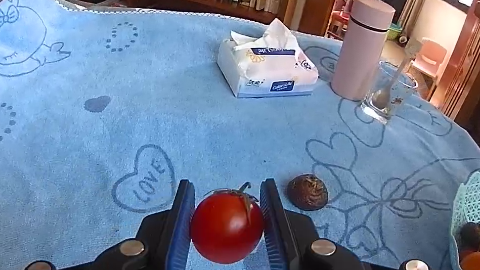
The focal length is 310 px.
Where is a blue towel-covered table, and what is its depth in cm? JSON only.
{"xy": [28, 130], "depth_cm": 28.3}
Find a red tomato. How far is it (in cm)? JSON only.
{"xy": [226, 232], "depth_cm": 10.4}
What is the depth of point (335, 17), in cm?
273.6
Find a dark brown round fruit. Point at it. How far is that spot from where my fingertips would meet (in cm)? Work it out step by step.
Where the fingertips would meet: pixel (226, 190), depth ≈ 13.1 cm
Dark brown round fruit: pixel (307, 191), depth ≈ 27.9 cm
Ahead = object depth - fingertip depth = 27.9 - 13.1 = 14.8 cm
Right of the fingertips ≈ 7.6 cm
Down from the fingertips ≈ 4.3 cm
Straight-line distance = sqrt(ahead^2 + right^2 + down^2) = sqrt(14.8^2 + 7.6^2 + 4.3^2) = 17.2 cm
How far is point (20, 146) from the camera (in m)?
0.264
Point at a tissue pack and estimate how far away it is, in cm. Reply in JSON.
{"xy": [266, 69], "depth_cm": 40.6}
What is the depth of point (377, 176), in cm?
33.6
